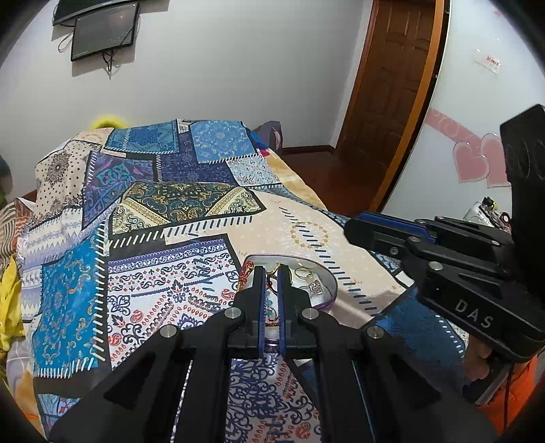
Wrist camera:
How far does the spot at (333,203) lie from the point of view of this shot?
A: 0.75 m
B: 1.51 m
Answer: B
What depth would a depth sensor at the camera report for the spot at (129,214)?
A: 0.49 m
B: 0.25 m
Answer: B
Find which of the spot at (219,314) and the spot at (250,238) lies farther from the camera.
A: the spot at (250,238)
B: the spot at (219,314)
Answer: A
Estimate the distance that separates the spot at (219,314) and the spot at (333,203).
A: 0.80 m
B: 1.52 m
Answer: B
In this picture, how far from the camera is the spot at (357,336)?
A: 0.11 m
B: 0.02 m
C: 0.07 m
D: 0.04 m
Answer: C
Is the spot at (304,282) less than 0.1 m away from where the picture was taken?
A: Yes
B: No
Answer: B
How far back from the lens is the spot at (112,222)?
A: 0.24 m
B: 0.51 m
Answer: A
